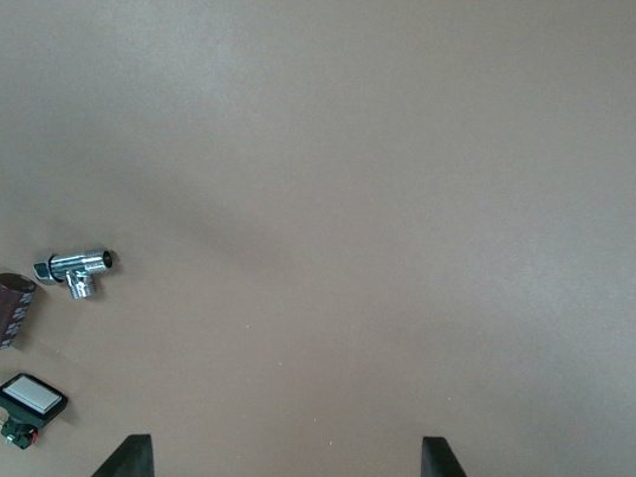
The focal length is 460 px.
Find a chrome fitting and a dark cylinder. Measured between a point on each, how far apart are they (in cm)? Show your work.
Chrome fitting: pixel (73, 269), depth ~ 36.9 cm
Dark cylinder: pixel (11, 295), depth ~ 37.2 cm
Difference in the image plane ~ 5.7 cm
Depth difference = 37.2 - 36.9 = 0.3 cm
Distance = sqrt(difference in the image plane**2 + depth difference**2) = sqrt(5.7**2 + 0.3**2) = 5.7 cm
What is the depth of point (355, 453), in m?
0.404
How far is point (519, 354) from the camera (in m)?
0.374
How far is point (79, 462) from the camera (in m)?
0.427
